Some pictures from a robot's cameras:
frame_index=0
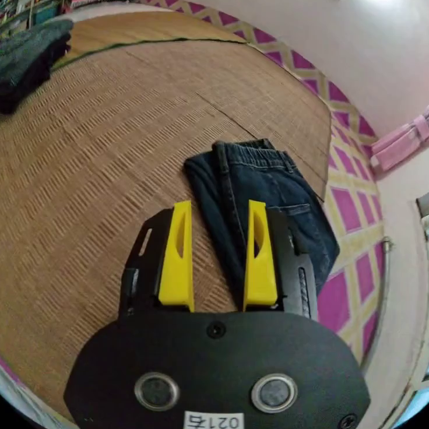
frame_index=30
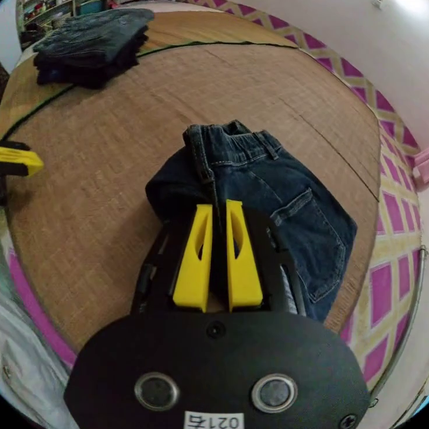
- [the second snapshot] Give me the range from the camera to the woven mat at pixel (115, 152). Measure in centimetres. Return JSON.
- {"estimate_cm": 28}
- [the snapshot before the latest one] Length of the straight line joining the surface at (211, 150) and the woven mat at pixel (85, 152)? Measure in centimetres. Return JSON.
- {"estimate_cm": 27}
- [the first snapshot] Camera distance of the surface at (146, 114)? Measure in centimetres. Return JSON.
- {"estimate_cm": 33}
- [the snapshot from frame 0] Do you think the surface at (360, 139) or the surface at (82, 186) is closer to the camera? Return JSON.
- {"estimate": "surface at (82, 186)"}
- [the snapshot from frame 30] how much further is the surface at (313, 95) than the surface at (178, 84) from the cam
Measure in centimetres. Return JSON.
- {"estimate_cm": 21}
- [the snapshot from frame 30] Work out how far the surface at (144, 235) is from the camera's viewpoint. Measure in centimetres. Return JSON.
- {"estimate_cm": 25}
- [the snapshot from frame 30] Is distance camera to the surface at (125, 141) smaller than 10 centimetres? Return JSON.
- {"estimate": false}
